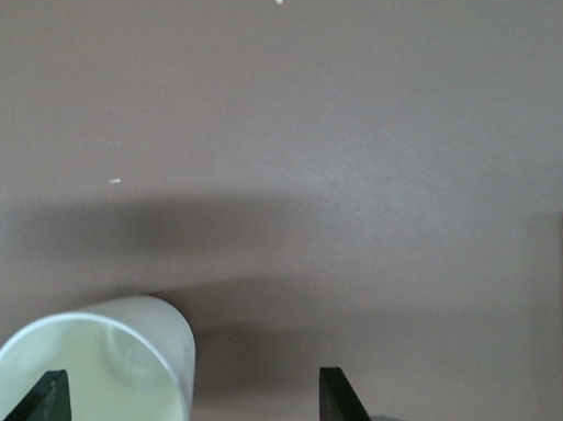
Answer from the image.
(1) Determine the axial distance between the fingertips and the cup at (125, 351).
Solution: 65 mm or so.
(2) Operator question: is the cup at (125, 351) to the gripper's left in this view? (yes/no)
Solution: Yes.
